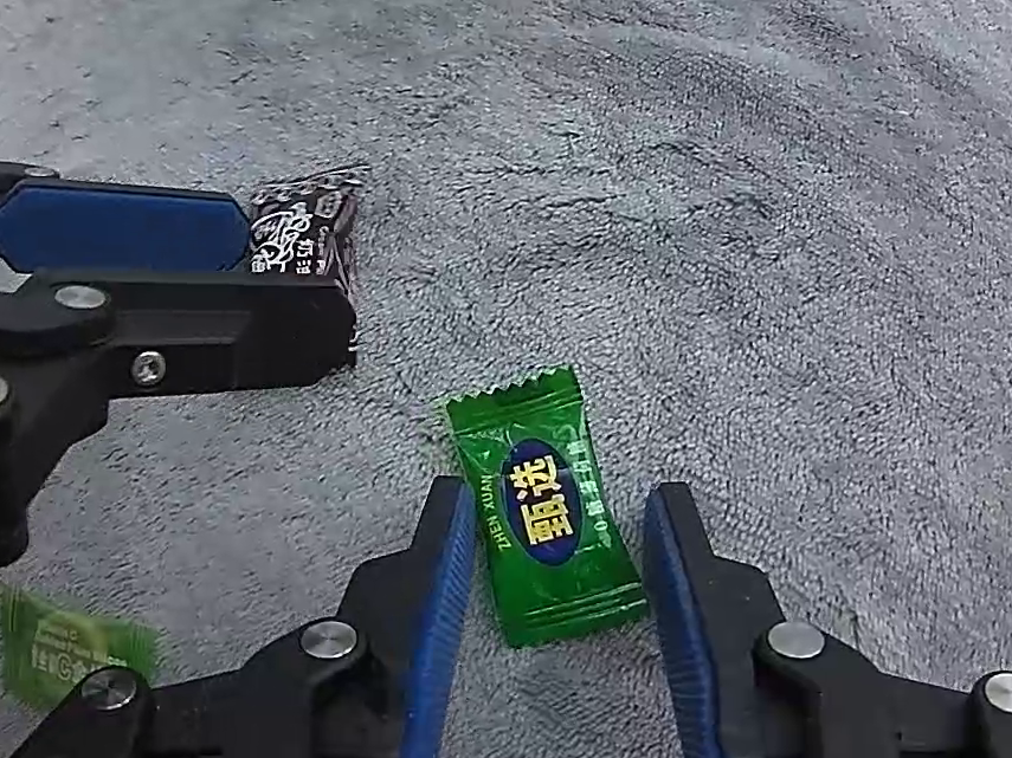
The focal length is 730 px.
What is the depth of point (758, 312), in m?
0.142
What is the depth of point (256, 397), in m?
0.142
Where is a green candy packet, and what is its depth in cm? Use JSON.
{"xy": [562, 576], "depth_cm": 12.0}
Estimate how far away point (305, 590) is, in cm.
12.4
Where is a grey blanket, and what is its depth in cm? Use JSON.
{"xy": [845, 144], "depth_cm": 15.8}
